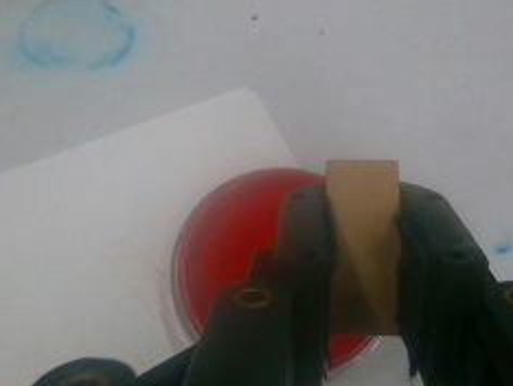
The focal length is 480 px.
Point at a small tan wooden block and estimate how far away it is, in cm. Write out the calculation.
Location: (362, 183)
Endpoints: (362, 160), (367, 331)
Size in the image = sqrt((367 - 362)^2 + (331 - 160)^2) = 171 px
Physical size ≈ 3.6 cm
Depth = focal length * physical size / size in the image = 480 * 3.6 / 171 = 10.1 cm
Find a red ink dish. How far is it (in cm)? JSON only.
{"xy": [231, 229], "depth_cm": 17.0}
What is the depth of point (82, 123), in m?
0.19
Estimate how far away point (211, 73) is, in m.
0.21
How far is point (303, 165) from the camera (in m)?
0.20
